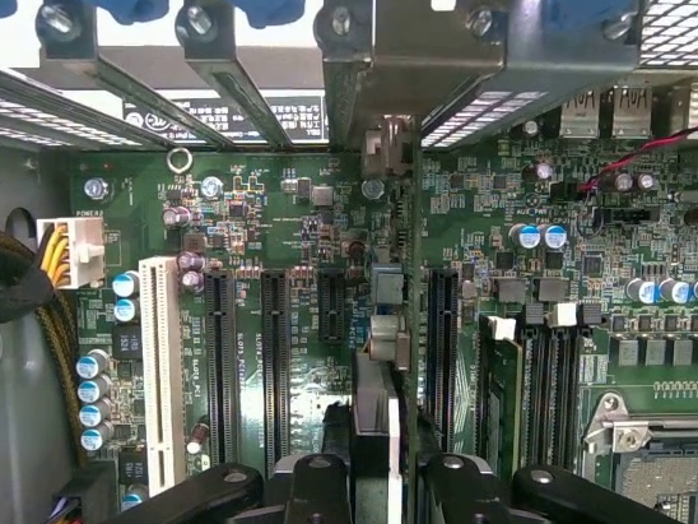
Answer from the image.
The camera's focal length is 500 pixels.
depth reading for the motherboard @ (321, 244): 184 millimetres
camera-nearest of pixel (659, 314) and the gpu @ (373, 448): the gpu @ (373, 448)
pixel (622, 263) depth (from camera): 188 millimetres
